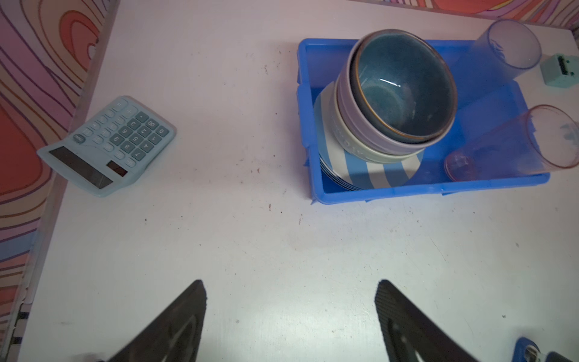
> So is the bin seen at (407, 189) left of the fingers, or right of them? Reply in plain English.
Right, no doubt.
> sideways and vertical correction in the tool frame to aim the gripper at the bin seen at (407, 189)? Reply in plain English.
It's 160 millimeters to the right and 48 millimeters down in the gripper's frame.
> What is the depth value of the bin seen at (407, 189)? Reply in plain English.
274 millimeters from the camera.
